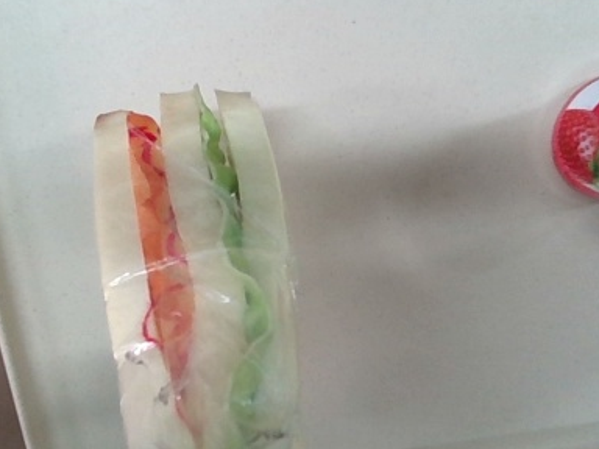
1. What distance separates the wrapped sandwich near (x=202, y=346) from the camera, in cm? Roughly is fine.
The camera is 11 cm from the wrapped sandwich near (x=202, y=346).
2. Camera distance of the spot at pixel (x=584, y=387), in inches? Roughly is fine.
Depth: 11 in.
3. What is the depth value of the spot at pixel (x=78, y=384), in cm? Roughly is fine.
25 cm from the camera.
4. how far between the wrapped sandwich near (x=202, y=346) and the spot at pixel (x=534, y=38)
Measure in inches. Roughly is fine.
approx 8 in
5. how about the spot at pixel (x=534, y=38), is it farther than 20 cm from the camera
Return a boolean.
True
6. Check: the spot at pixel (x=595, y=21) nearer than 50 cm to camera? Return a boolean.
True
